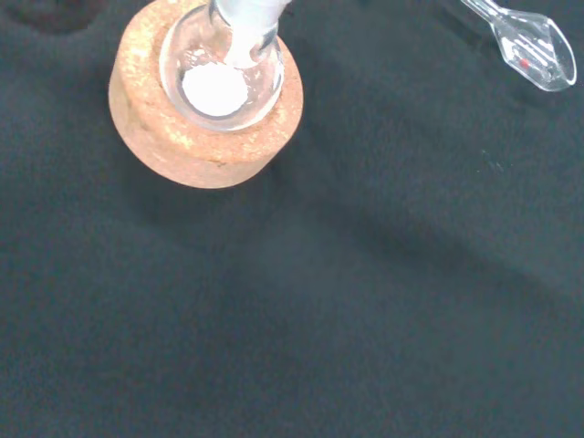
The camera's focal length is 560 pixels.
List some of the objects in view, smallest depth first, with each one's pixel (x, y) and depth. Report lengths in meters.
round cork ring stand: [182, 151], 0.216 m
glass round-bottom flask: [221, 75], 0.218 m
clear plastic scoop: [533, 45], 0.369 m

